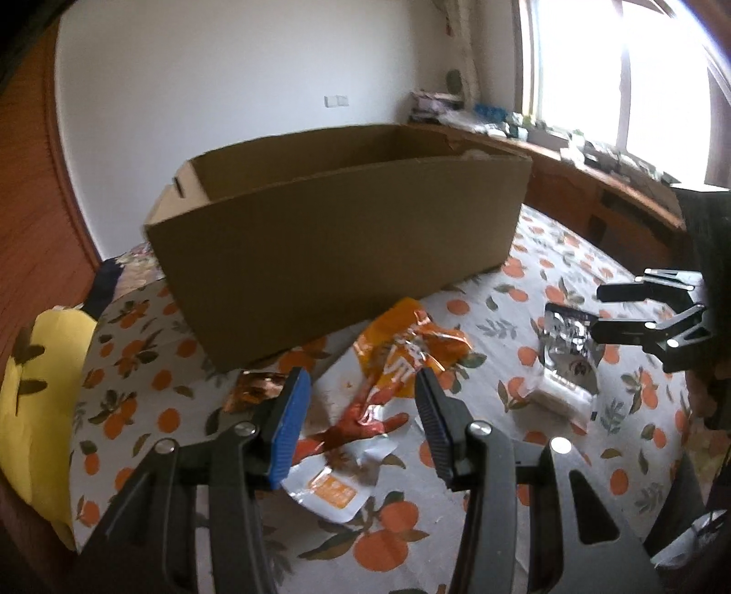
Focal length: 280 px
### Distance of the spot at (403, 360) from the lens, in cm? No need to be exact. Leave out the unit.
18

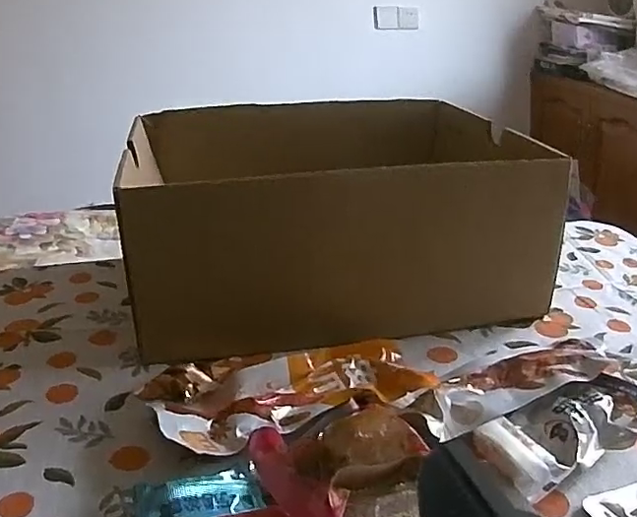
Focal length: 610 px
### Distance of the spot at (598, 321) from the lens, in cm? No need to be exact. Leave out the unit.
44

